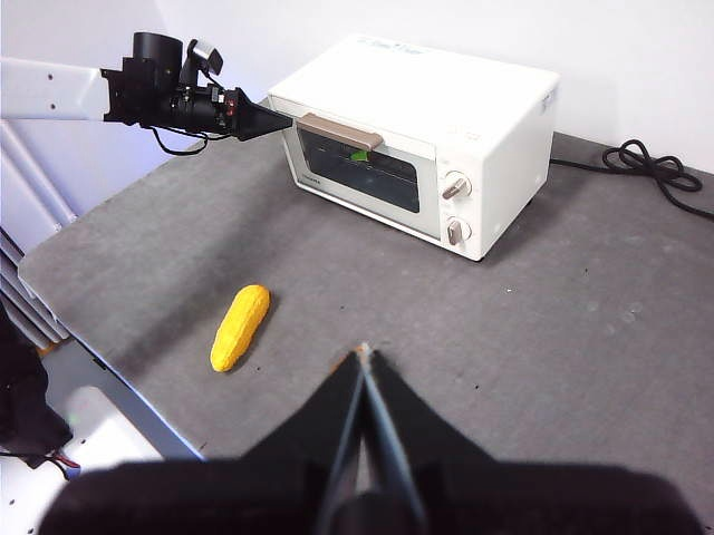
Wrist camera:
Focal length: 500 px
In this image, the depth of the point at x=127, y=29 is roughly 144.0cm.
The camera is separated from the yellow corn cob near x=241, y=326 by 66.2cm.
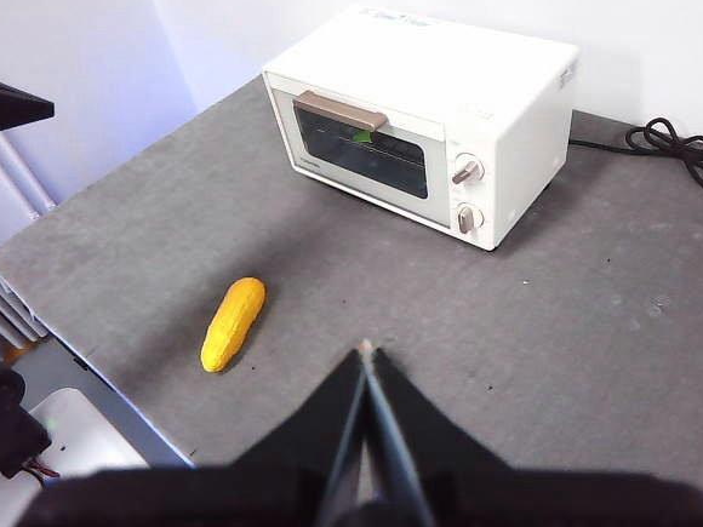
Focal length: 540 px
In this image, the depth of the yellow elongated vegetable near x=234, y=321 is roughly 66.9cm.
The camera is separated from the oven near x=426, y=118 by 60.7cm.
